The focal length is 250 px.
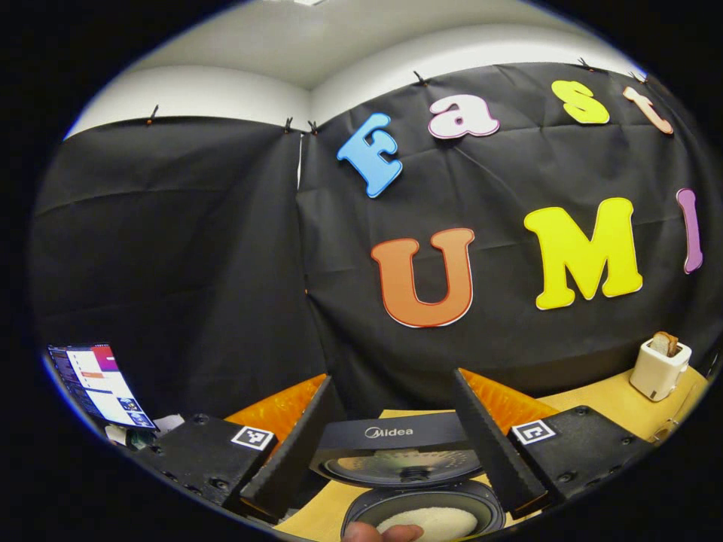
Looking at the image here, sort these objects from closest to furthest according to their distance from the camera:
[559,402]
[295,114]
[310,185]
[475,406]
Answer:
1. [475,406]
2. [559,402]
3. [310,185]
4. [295,114]

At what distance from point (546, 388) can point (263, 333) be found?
3.034ft

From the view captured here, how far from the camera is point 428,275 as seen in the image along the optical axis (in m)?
0.654

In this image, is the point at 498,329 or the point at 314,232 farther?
the point at 314,232

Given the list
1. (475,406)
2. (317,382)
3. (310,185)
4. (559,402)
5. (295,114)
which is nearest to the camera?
(475,406)

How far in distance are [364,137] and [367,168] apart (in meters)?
0.157

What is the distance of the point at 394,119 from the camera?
0.695 meters

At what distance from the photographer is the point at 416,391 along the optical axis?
0.647 metres

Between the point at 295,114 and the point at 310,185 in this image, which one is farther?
the point at 295,114

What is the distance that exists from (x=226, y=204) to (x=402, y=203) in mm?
587

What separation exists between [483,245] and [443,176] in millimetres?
262

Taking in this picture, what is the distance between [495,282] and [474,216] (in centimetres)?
21.0

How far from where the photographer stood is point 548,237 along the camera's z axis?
0.444 meters

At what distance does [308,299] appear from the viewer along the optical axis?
87.5 centimetres

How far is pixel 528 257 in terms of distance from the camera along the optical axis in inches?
19.22

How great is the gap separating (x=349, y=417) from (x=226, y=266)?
0.796 meters

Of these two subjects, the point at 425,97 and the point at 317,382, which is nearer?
the point at 317,382

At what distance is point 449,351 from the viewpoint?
591mm

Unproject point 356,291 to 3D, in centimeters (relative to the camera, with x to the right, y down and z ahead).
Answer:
(-1.7, 7.6, 77.2)

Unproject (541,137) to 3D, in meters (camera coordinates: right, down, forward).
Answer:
(0.465, -0.419, 0.405)

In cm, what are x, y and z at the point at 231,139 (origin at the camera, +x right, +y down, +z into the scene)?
(-50.9, -55.0, 66.9)

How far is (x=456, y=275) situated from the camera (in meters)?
0.605

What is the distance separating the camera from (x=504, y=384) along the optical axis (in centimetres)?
51.9
